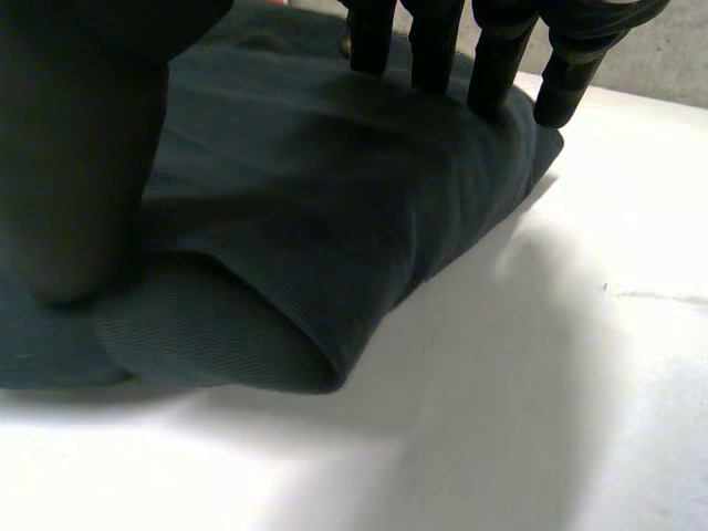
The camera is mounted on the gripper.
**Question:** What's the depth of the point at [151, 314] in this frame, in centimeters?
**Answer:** 9.1

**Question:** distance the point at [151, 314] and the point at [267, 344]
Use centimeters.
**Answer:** 2.5

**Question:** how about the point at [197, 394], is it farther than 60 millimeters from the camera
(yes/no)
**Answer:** yes

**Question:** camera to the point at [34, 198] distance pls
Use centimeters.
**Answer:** 6.9

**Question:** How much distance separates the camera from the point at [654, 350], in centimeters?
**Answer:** 14.0

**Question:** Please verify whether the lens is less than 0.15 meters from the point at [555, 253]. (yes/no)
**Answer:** no

